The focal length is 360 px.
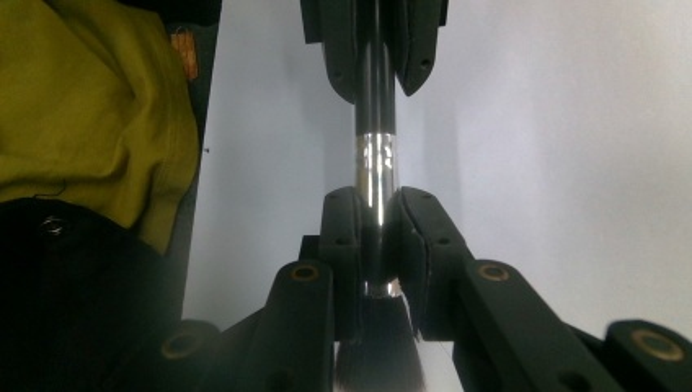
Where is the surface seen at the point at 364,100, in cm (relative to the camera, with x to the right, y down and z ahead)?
(0.5, -2.3, 8.8)

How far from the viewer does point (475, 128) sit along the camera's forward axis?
153 millimetres

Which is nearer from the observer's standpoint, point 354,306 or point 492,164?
point 354,306

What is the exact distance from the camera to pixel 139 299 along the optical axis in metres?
0.220

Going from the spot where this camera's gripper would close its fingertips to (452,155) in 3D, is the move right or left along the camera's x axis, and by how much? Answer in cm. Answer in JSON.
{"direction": "right", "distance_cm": 3.7}

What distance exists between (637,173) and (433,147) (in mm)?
85

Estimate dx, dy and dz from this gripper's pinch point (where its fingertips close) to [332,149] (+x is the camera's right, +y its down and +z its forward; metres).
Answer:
(-0.015, -0.026, 0.043)

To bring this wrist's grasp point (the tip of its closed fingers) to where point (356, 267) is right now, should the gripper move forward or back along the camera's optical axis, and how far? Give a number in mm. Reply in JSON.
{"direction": "back", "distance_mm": 41}

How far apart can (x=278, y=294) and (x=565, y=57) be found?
16.4 centimetres

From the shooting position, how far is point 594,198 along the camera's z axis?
5.73 inches

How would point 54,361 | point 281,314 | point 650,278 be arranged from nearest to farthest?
point 281,314 < point 650,278 < point 54,361

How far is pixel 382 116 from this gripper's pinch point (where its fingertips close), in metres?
0.036

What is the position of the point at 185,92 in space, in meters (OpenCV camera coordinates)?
(-0.119, -0.076, 0.262)

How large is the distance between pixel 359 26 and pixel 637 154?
5.32 inches

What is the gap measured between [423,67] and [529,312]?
0.065m

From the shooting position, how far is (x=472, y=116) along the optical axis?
154 mm

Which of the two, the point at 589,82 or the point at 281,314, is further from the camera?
the point at 589,82

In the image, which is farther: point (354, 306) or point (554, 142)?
point (554, 142)

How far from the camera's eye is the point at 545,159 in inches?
5.88

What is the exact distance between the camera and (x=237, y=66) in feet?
0.540

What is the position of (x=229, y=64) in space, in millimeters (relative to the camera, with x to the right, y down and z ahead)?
(-54, -61, 165)

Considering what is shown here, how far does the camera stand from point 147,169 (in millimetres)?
227

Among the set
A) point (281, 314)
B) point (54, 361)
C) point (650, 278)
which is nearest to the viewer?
point (281, 314)

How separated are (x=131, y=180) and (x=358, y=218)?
0.663ft

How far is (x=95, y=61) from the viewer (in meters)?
0.244

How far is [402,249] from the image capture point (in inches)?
3.37

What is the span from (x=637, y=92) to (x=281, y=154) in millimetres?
156
